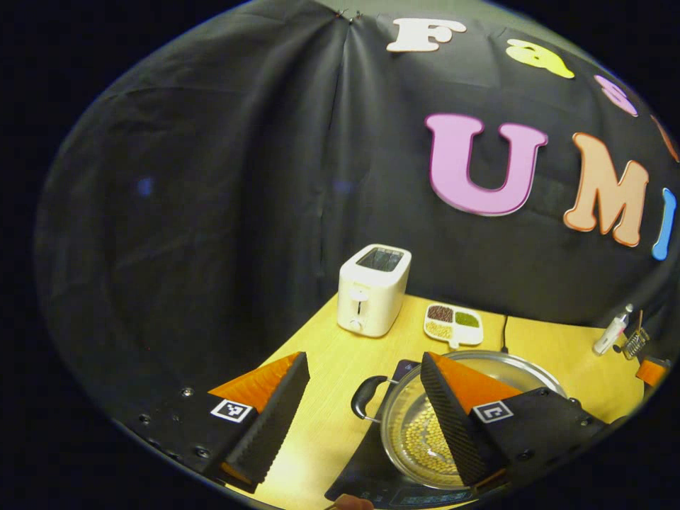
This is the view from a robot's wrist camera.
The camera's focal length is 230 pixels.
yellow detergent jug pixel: not in this picture
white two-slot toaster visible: Y
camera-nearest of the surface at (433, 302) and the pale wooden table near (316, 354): the pale wooden table near (316, 354)
